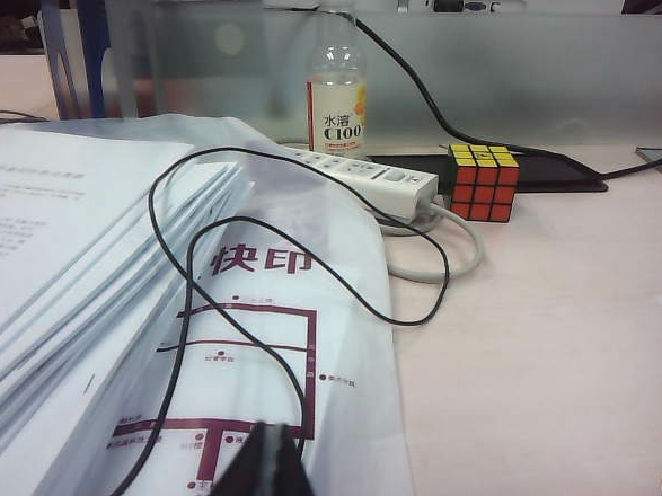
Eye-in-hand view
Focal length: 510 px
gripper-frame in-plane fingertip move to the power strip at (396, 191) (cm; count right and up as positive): [+7, -12]
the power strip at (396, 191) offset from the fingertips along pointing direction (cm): 35
